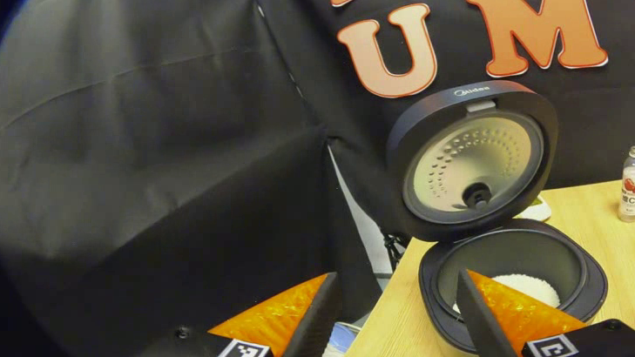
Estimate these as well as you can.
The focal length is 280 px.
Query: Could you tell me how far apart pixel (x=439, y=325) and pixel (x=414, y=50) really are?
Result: 30.3 inches
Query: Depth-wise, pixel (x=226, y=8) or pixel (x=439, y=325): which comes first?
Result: Pixel (x=439, y=325)
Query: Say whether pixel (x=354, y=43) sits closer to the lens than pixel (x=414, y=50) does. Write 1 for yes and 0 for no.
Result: 0
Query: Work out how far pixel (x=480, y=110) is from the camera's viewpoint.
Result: 9.1 inches
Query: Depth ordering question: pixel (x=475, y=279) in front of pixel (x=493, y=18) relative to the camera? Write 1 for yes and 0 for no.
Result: 1
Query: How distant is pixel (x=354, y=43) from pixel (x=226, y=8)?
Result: 20.2 inches
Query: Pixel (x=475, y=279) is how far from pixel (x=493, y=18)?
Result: 29.1 inches
